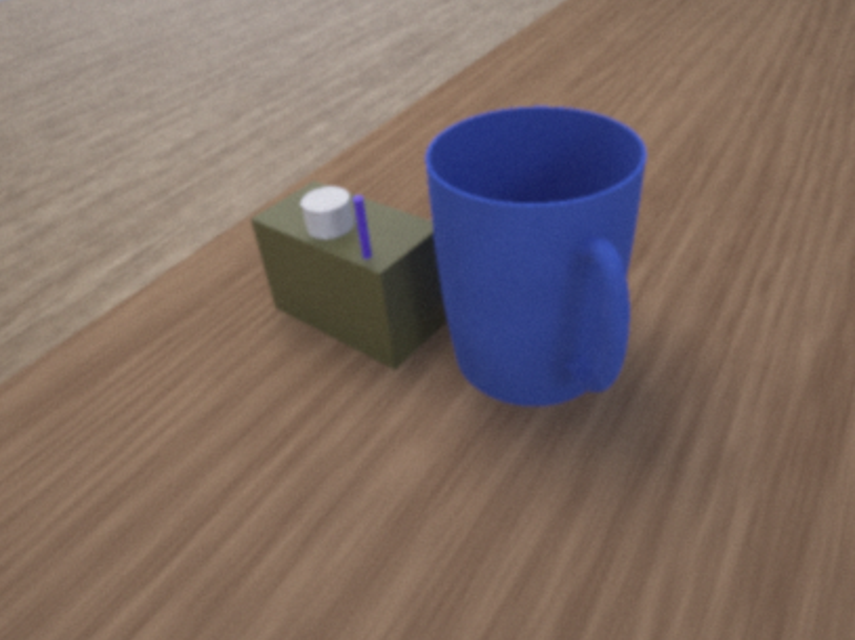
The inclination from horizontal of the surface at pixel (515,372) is 84 deg.
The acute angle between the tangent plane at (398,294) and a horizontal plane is 90 deg.
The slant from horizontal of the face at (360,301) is 90 deg.
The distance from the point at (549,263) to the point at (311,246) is 5.4 inches.
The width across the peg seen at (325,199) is 1.0 inches.
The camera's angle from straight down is 49 deg.
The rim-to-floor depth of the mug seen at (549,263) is 4.5 inches.
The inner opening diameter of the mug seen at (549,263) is 3.6 inches.
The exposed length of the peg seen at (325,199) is 0.7 inches.
